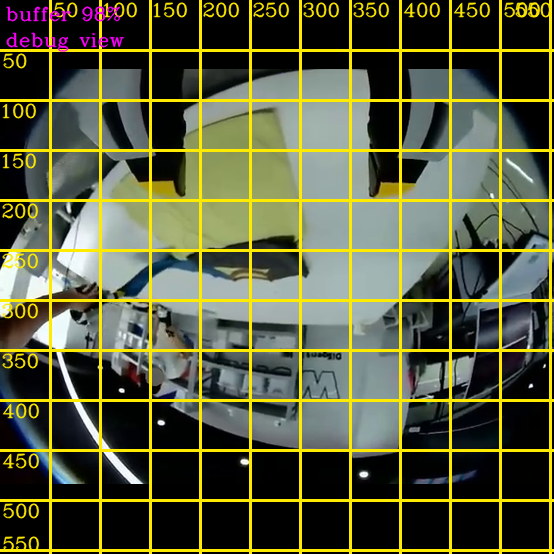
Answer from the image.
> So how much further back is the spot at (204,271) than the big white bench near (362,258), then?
16.1 cm
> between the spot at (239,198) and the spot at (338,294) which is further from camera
The spot at (338,294)
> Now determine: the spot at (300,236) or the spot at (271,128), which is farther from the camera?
The spot at (300,236)
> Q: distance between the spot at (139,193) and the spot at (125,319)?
490.5 cm
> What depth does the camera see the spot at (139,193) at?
25.3 cm
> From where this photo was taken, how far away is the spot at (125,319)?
345.4 cm
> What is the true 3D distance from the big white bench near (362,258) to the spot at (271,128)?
33.3 cm
